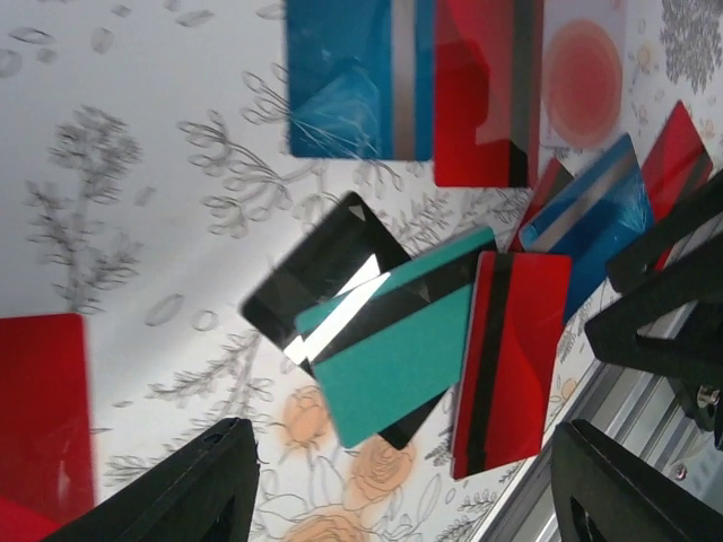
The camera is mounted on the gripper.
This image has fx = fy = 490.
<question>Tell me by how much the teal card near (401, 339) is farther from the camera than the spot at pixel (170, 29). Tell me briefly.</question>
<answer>The teal card near (401, 339) sits 4.6 cm further back.</answer>
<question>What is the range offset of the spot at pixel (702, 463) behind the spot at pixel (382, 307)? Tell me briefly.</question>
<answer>My estimate is 12.4 cm.</answer>
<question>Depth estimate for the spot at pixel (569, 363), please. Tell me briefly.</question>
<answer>The spot at pixel (569, 363) sits about 22.8 cm away.</answer>
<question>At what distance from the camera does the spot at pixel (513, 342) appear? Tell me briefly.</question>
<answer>Somewhere near 20.1 cm.</answer>
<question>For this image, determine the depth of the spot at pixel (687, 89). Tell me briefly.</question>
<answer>24.3 cm from the camera.</answer>
